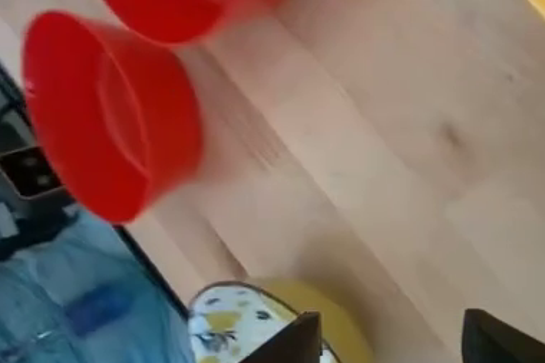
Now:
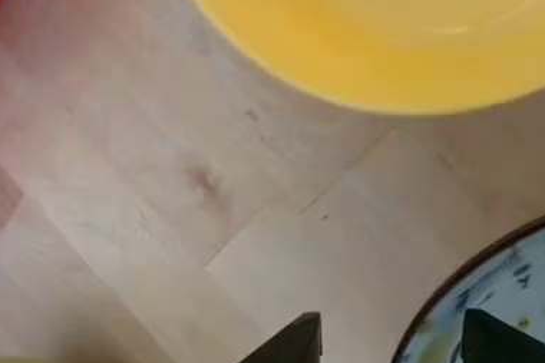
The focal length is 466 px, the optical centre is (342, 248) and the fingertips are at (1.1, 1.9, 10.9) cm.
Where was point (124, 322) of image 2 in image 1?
[359, 255]
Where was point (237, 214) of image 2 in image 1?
[481, 164]
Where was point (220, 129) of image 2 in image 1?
[475, 91]
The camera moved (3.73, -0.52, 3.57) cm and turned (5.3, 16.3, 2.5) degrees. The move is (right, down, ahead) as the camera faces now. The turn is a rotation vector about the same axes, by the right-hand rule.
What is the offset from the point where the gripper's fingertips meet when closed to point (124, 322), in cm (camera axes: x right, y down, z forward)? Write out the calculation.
Same point in image 1: (359, 255)
Lens distortion: small
Corrected for the turn = (359, 255) rotated by (-5.3, -16.3, -2.5) degrees = (225, 302)
Disparity in x = 225 - 124 = 101 px
Pixels from centre = 225 - 342 = -117 px
Depth = (focal length * move right - pixels from centre * move ahead) / disparity = (466 * 3.73 - (-117) * 3.57) / 101 = (1738.18 - (-417.69)) / 101 = 2155.87 / 101 = 21.3 cm
Right of the camera = (x - centre x) * depth / focal length = (124 - 342) * 21.3 / 466 = -10.0 cm
Down from the camera = (y - centre y) * depth / focal length = (322 - 248) * 21.3 / 466 = 3.4 cm
From the fingertips = (right, down, depth) - fingertips = (-10.0, 3.4, 21.3) - (1.1, 1.9, 10.9) = (-11.1, 1.5, 10.4) cm
Would the fingertips close on that exact spot? no
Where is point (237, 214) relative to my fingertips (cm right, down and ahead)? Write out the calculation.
Same point in image 1: (481, 164)
Lens distortion: small
Corrected for the turn = (481, 164) rotated by (-5.3, -16.3, -2.5) degrees = (341, 208)
Disparity in x = 341 - 237 = 104 px
Pixels from centre = 341 - 342 = -1 px
Depth = (focal length * move right - pixels from centre * move ahead) / disparity = (466 * 3.73 - (-1) * 3.57) / 104 = (1738.18 - (-3.57)) / 104 = 1741.75 / 104 = 16.7 cm
Right of the camera = (x - centre x) * depth / focal length = (237 - 342) * 16.7 / 466 = -3.8 cm
Down from the camera = (y - centre y) * depth / focal length = (214 - 248) * 16.7 / 466 = -1.2 cm
From the fingertips = (right, down, depth) - fingertips = (-3.8, -1.2, 16.7) - (1.1, 1.9, 10.9) = (-4.9, -3.1, 5.8) cm
Would the fingertips close on that exact spot? no
